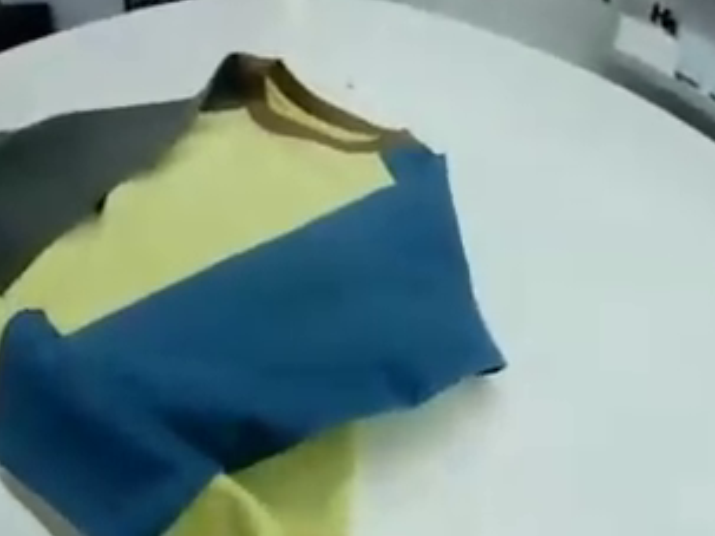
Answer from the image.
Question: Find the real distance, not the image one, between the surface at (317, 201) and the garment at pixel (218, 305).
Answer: 10.8 cm

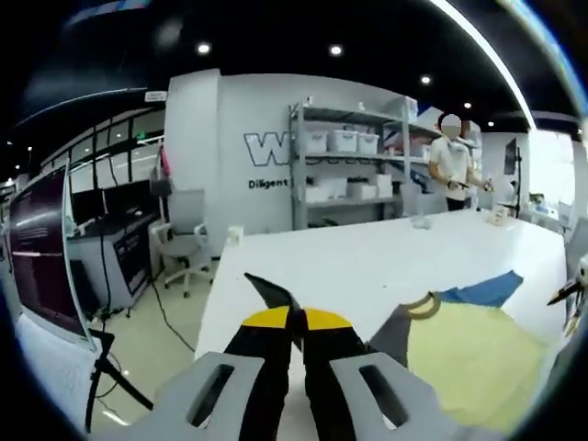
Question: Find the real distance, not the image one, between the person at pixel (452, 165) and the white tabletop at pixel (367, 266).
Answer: 147.0 cm

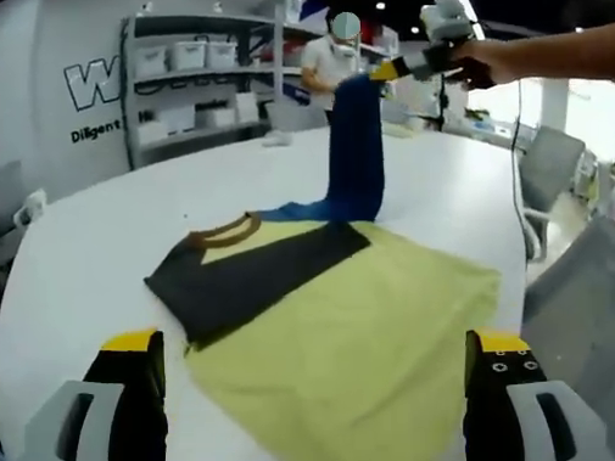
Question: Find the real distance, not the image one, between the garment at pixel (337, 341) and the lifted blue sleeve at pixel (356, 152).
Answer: 30.8 cm

